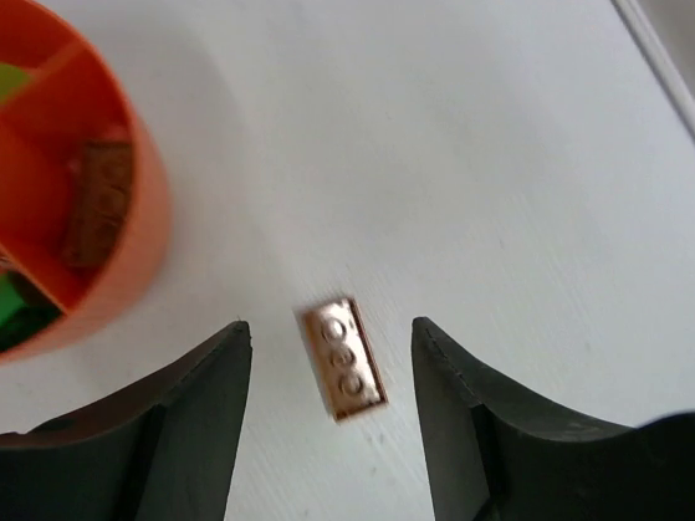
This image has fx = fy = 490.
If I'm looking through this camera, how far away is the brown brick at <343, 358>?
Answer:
That's 28.5 cm.
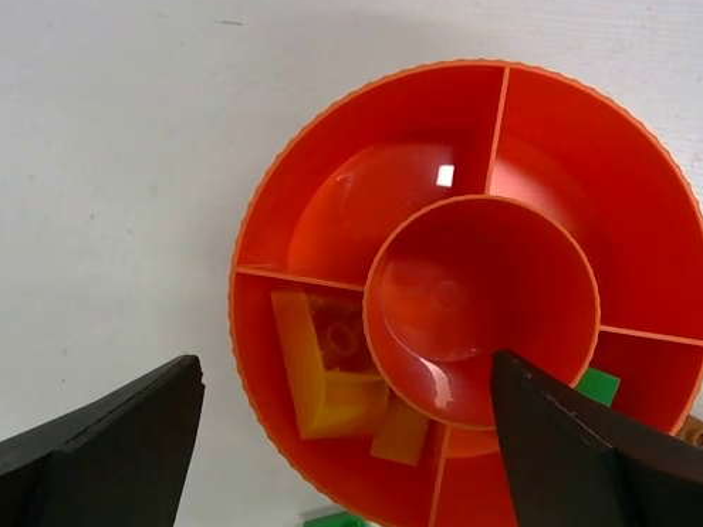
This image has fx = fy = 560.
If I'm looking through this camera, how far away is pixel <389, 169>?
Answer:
That's 24.7 cm.
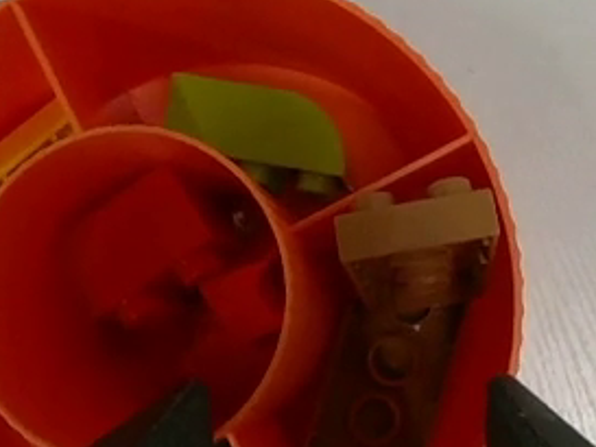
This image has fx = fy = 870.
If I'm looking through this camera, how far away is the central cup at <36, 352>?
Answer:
That's 17.7 cm.
